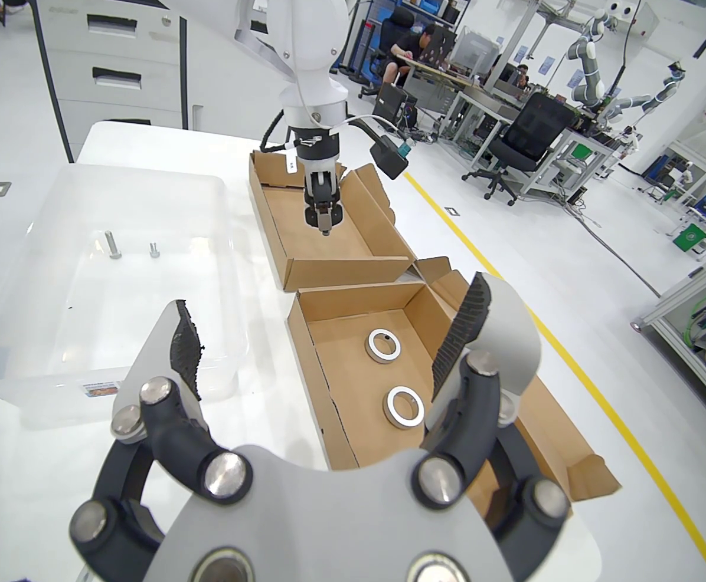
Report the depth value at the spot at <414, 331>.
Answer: The camera is 465 millimetres from the spot at <414, 331>.
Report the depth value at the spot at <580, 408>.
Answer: The camera is 1554 millimetres from the spot at <580, 408>.
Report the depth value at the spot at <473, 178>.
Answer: The camera is 3378 millimetres from the spot at <473, 178>.
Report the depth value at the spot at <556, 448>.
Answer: The camera is 476 millimetres from the spot at <556, 448>.
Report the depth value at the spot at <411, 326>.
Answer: The camera is 469 millimetres from the spot at <411, 326>.
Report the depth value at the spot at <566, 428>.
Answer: The camera is 491 millimetres from the spot at <566, 428>.
